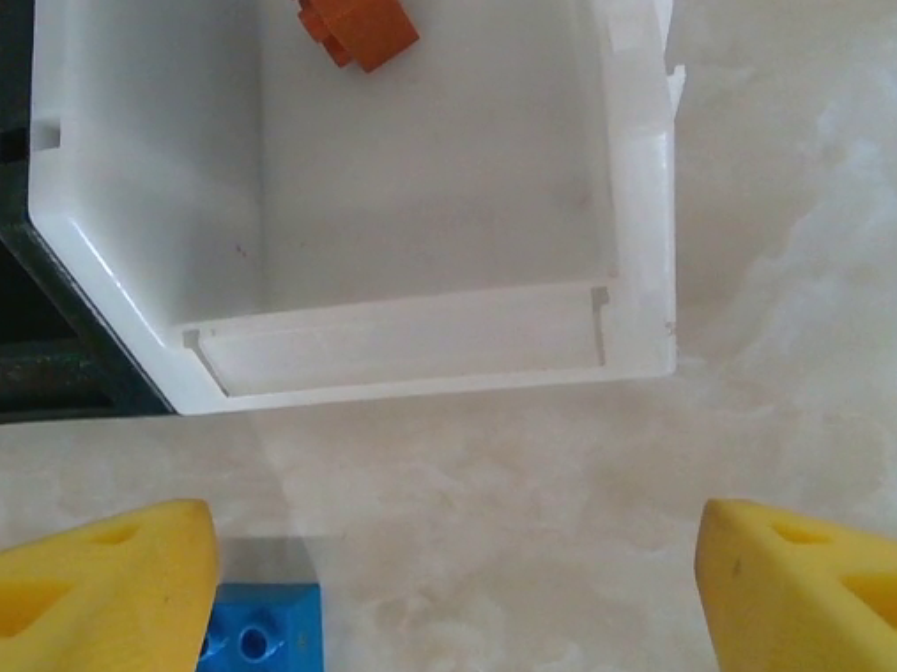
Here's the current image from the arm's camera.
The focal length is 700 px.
Check whether the orange-brown lego at (352, 13) sits less than 33 cm away from the jaw tips. Answer yes or no.
Yes
How far does the blue lego at (262, 644) sit from the gripper fingertips?
10.9 cm
